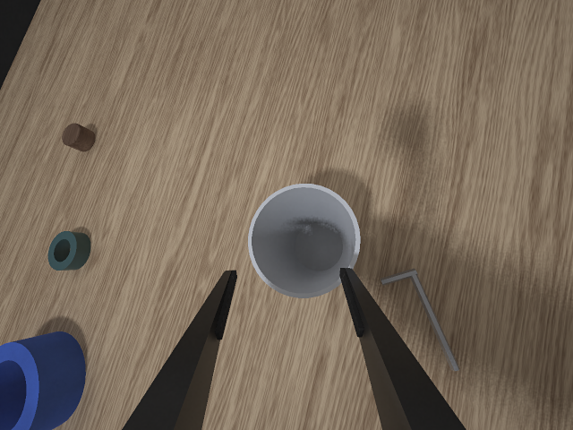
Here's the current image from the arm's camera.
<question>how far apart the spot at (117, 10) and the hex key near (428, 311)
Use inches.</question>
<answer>27.1 in</answer>
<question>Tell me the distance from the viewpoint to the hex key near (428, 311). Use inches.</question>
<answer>8.3 in</answer>
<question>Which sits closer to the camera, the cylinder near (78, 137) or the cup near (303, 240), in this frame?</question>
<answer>The cup</answer>
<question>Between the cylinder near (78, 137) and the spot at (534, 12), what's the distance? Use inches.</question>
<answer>23.5 in</answer>
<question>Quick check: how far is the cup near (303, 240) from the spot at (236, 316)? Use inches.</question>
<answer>4.5 in</answer>
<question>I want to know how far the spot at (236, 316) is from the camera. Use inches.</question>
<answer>10.4 in</answer>
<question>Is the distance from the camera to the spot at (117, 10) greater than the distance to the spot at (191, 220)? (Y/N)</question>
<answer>Y</answer>
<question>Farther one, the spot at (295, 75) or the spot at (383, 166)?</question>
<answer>The spot at (295, 75)</answer>
